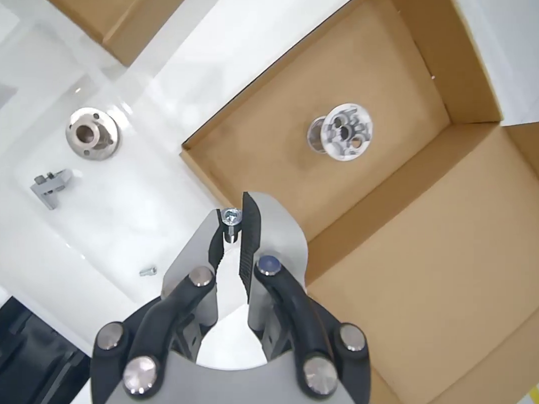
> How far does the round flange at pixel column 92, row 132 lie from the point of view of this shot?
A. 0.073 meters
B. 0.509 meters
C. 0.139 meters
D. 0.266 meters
D
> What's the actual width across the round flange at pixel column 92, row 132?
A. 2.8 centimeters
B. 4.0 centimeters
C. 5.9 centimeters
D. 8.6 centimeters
C
